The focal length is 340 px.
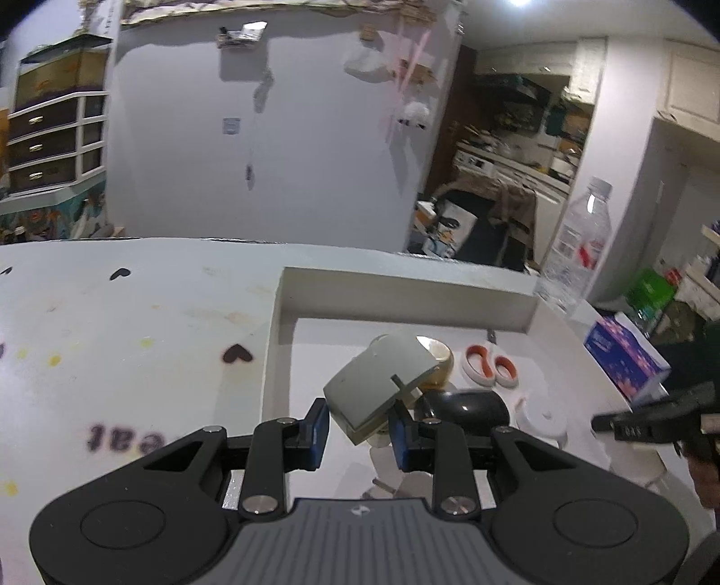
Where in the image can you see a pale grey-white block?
[380, 383]

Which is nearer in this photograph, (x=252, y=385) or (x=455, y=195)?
(x=252, y=385)

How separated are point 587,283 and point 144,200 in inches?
49.22

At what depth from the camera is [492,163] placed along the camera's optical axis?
2.27 m

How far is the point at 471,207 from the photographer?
111.8cm

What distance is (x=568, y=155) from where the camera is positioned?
5.789 feet

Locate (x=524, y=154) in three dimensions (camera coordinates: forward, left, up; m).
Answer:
(2.426, -1.463, 1.533)

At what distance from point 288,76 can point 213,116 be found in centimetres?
26.1

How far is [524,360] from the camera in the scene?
1.141ft

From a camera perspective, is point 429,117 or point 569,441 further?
point 429,117

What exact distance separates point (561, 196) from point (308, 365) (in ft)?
6.50

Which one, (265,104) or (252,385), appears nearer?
(252,385)

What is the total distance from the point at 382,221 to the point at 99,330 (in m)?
1.03

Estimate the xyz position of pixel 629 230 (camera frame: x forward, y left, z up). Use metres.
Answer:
(1.236, -1.366, 0.495)

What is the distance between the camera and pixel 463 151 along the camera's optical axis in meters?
2.65

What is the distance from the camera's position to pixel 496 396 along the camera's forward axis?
25.0 cm

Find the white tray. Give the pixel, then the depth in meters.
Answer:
(405, 297), 0.351 meters

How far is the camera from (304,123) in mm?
901

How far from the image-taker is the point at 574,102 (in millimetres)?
1383
